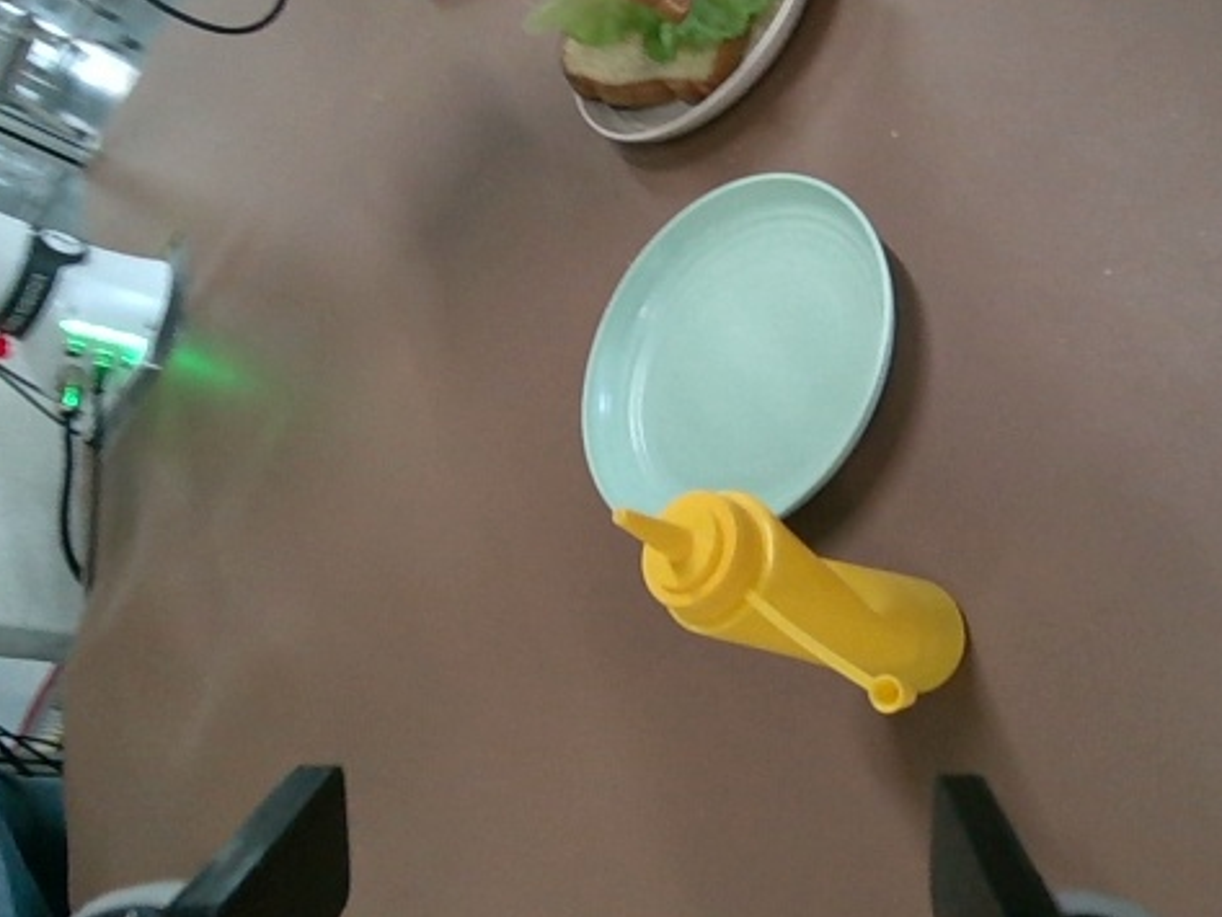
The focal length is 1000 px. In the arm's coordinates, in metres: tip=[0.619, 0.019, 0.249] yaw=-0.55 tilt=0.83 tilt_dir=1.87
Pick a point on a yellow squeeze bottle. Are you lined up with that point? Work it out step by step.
Yellow squeeze bottle: at (735, 574)
Where the gripper would land if it went straight down: (1142, 809)
Error right in the picture ≈ -0.070 m
Error up in the picture ≈ 0.071 m
Picture right, in the arm's axes = (cos(yaw), sin(yaw)) = (cos(-0.55), sin(-0.55)) = (0.853, -0.523)
Picture up, in the arm's axes = (-sin(yaw), cos(yaw)) = (0.523, 0.853)
Move = error right · picture right + error up · picture up = -0.070 · (0.853, -0.523) + 0.071 · (0.523, 0.853) = (-0.023, 0.097) m
Target = tip + move = (0.619, 0.019) + (-0.023, 0.097) = (0.596, 0.116) m
Distance to move = √((-0.023)² + 0.097²) = 0.100 m
Lined up (within 0.02 m)? 0.100 ≥ 0.02, so no
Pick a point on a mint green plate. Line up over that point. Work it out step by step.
Mint green plate: at (740, 360)
Where the gripper would land if it went straight down: (1142, 809)
Error right in the picture ≈ -0.163 m
Error up in the picture ≈ 0.224 m
Picture right, in the arm's axes = (cos(yaw), sin(yaw)) = (cos(-0.55), sin(-0.55)) = (0.853, -0.523)
Picture up, in the arm's axes = (-sin(yaw), cos(yaw)) = (0.523, 0.853)
Move = error right · picture right + error up · picture up = -0.163 · (0.853, -0.523) + 0.224 · (0.523, 0.853) = (-0.022, 0.276) m
Target = tip + move = (0.619, 0.019) + (-0.022, 0.276) = (0.597, 0.295) m
Distance to move = √((-0.022)² + 0.276²) = 0.277 m
Lined up before the move (within 0.02 m)? 0.277 ≥ 0.02, so no
